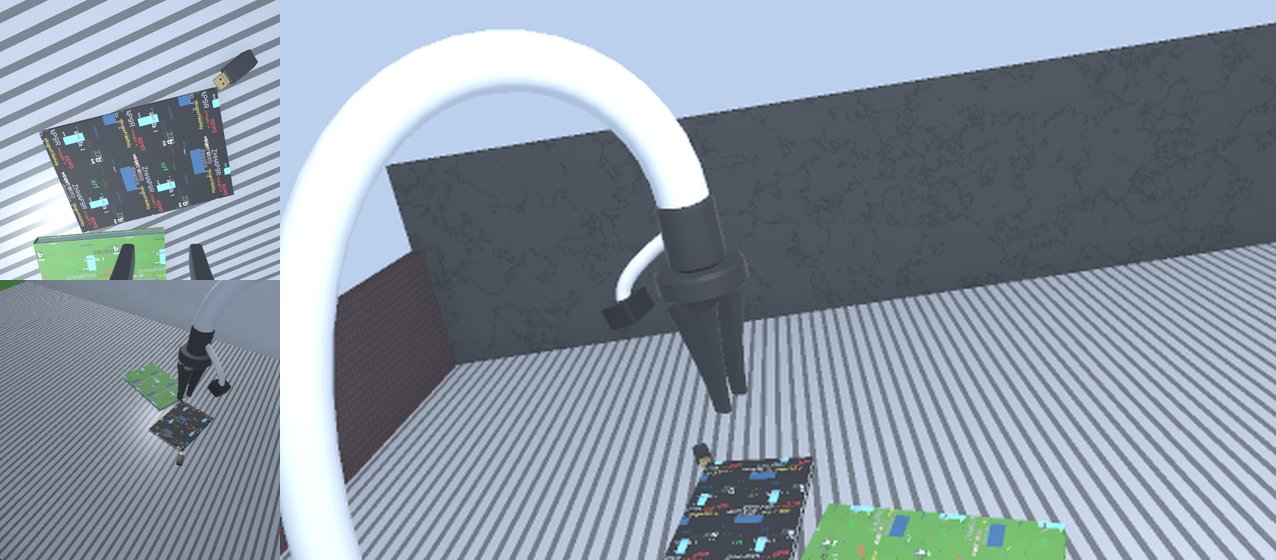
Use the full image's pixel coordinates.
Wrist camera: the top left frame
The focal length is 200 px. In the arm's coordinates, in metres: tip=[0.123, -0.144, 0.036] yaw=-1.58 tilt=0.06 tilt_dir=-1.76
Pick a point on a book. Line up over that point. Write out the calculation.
Book: pixel (142, 159)
Where the gripper would land: (157, 168)
Gap right in the picture ≈ -0.015 m
Gap up in the picture ≈ 0.009 m
Picture right, in the arm's axes = (cos(yaw), sin(yaw)) = (cos(-1.58), sin(-1.58)) = (-0.009, -1.000)
Picture up, in the arm's axes = (-sin(yaw), cos(yaw)) = (1.000, -0.009)
Move = gap right × picture right + gap up × picture up = -0.015 × (-0.009, -1.000) + 0.009 × (1.000, -0.009) = (0.009, 0.015) m
New position = tip + move = (0.123, -0.144) + (0.009, 0.015) = (0.132, -0.129) m
Distance to move = √(0.009² + 0.015²) = 0.017 m
Lined up before moving (within 0.02 m)? 0.017 < 0.02, so yes
